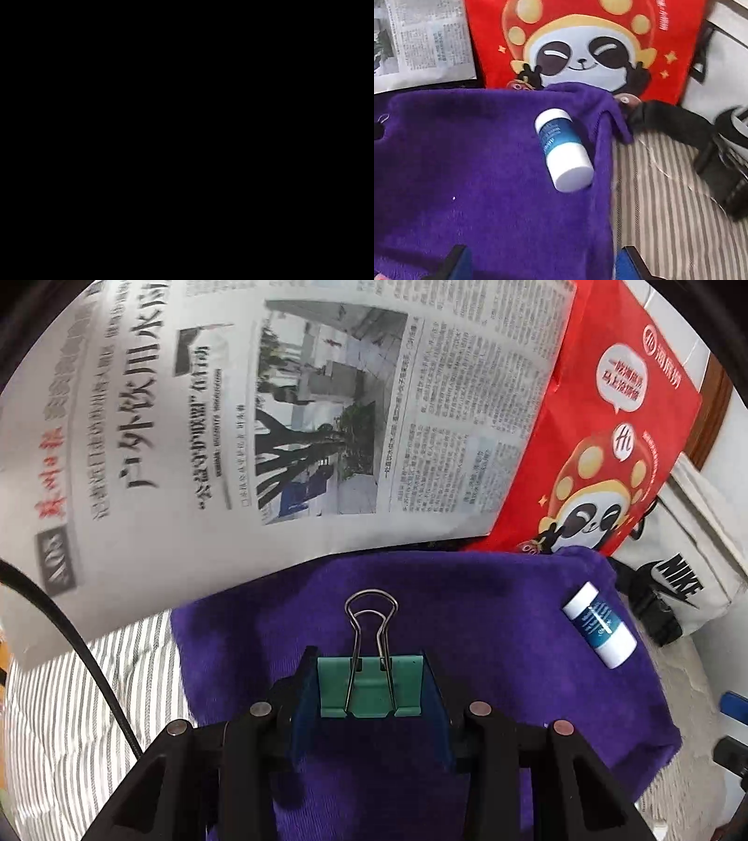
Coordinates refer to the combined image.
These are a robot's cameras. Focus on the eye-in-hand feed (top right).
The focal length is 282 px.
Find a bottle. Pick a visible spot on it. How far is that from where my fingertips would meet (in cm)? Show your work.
Where the fingertips would meet: at (547, 254), depth: about 12.9 cm
Bottle: at (562, 151), depth: about 23.3 cm
Ahead = object depth - fingertip depth = 23.3 - 12.9 = 10.4 cm
Right of the fingertips: about 1.4 cm
Down from the fingertips: about -5.8 cm
Straight-line distance = sqrt(ahead^2 + right^2 + down^2) = sqrt(10.4^2 + 1.4^2 + (-5.8)^2) = 12.0 cm
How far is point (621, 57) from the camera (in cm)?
25.1
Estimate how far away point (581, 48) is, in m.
0.251
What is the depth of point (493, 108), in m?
0.297
